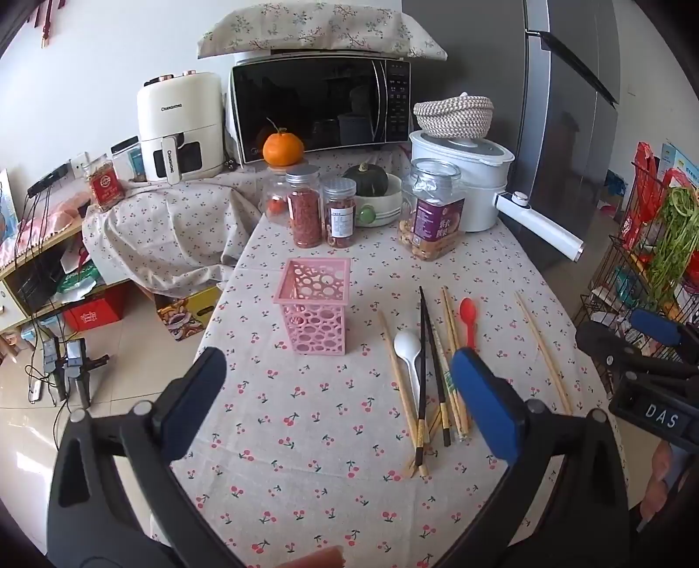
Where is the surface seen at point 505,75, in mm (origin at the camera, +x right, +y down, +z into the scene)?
(422, -500, 433)

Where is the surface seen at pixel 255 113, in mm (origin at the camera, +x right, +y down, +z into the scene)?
(-183, -357, 501)

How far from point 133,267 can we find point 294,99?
0.588 metres

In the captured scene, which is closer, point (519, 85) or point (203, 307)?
point (519, 85)

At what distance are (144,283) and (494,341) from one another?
0.795m

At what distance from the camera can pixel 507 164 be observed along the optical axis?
1.389 ft

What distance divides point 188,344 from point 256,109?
0.669m

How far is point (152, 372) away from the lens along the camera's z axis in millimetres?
614

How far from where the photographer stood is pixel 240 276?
446 mm

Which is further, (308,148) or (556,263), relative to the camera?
(556,263)

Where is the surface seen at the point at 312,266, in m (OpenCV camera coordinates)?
(-0.031, -0.010, 0.324)

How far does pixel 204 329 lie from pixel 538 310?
84.4 cm

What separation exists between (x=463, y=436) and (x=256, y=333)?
294 millimetres

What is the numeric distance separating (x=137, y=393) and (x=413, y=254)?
81.0 centimetres

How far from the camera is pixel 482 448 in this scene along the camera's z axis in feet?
0.701

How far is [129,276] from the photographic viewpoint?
1.884ft

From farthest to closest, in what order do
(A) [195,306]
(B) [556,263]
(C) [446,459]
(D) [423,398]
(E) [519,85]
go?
(B) [556,263] → (A) [195,306] → (E) [519,85] → (D) [423,398] → (C) [446,459]

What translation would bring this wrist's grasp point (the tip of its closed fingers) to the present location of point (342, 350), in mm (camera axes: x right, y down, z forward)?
(6, 58, 189)

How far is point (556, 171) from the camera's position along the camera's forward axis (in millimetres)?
513

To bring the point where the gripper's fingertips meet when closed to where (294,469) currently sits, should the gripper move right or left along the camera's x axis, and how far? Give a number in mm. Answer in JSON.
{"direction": "left", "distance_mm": 43}

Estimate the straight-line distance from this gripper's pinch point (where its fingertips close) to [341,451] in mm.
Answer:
178

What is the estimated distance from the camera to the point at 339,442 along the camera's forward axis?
24.0cm

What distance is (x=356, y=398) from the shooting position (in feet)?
0.922

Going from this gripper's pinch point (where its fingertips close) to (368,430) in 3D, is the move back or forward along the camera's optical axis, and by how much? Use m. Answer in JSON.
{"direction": "forward", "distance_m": 0.119}

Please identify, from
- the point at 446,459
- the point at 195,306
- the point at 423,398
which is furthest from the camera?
the point at 195,306

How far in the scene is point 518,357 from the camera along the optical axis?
29.8cm

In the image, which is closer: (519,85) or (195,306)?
(519,85)
